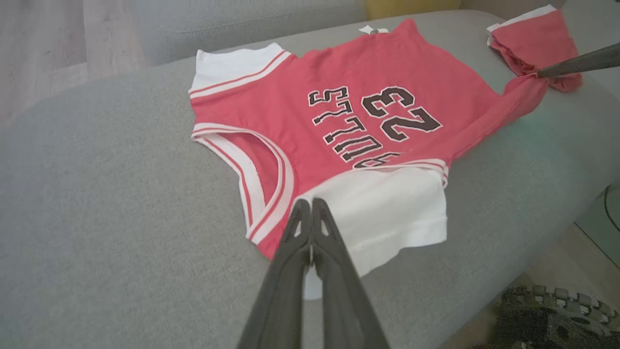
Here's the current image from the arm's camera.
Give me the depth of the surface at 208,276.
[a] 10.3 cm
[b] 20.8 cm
[b]
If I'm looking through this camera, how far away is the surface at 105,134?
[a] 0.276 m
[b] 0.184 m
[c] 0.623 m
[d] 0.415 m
[a]
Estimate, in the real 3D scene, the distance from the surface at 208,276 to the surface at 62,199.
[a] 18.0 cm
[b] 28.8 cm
[a]
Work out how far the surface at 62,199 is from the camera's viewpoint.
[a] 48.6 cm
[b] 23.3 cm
[b]
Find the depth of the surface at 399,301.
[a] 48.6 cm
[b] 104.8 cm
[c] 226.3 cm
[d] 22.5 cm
[d]
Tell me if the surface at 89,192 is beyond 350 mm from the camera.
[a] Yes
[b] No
[b]
